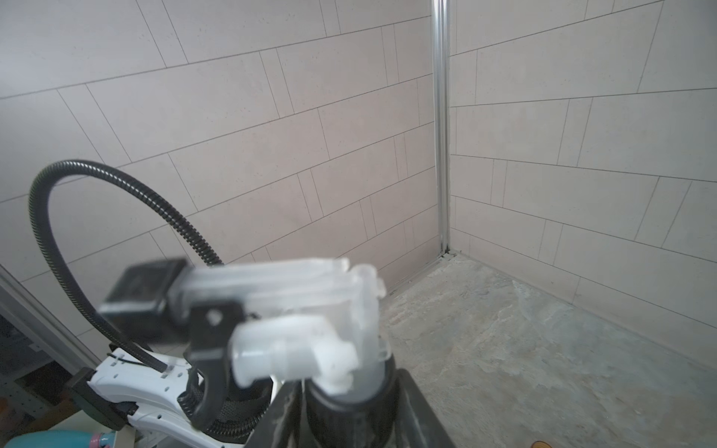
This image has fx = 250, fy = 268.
Seen from the camera, of the surface at (502,271) and the surface at (226,119) the further one is the surface at (502,271).
In camera coordinates, the surface at (335,191) has a depth of 27 inches.
Between the surface at (197,89) and the surface at (517,250), the more distant from the lens is the surface at (517,250).
Between the surface at (506,345) and the surface at (641,163), the greater distance from the camera belongs to the surface at (506,345).
Taking depth into account, the surface at (641,163) and the surface at (502,271) are 16 inches apart.
Straight-line distance, the surface at (506,345) to the surface at (335,191): 22 inches.
